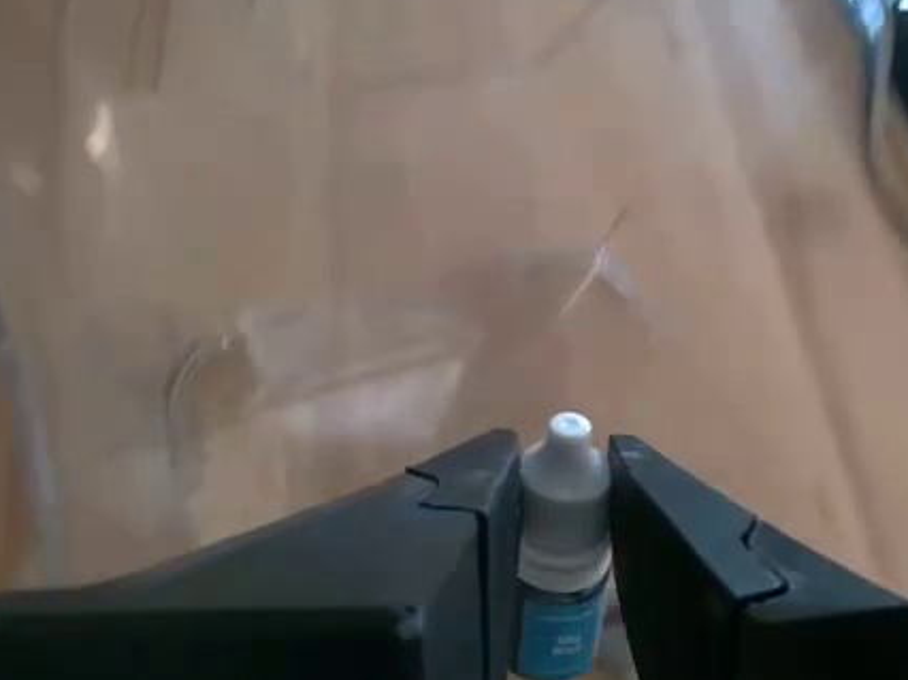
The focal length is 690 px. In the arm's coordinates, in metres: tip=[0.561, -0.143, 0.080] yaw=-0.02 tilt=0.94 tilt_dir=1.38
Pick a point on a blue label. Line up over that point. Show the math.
Blue label: pixel (559, 636)
Spot straight below the gripper: (570, 457)
Offset right in the picture ~ -0.001 m
Offset up in the picture ~ -0.026 m
Picture right, in the arm's axes = (cos(yaw), sin(yaw)) = (cos(-0.02), sin(-0.02)) = (1.000, -0.020)
Picture up, in the arm's axes = (-sin(yaw), cos(yaw)) = (0.020, 1.000)
Move = offset right * picture right + offset up * picture up = -0.001 * (1.000, -0.020) + (-0.026) * (0.020, 1.000) = (-0.002, -0.026) m
Target = tip + move = (0.561, -0.143) + (-0.002, -0.026) = (0.559, -0.169) m
Length of the move = sqrt((-0.002)**2 + (-0.026)**2) = 0.026 m
Lined up to begin with (within 0.02 m)? 0.026 >= 0.02, so no
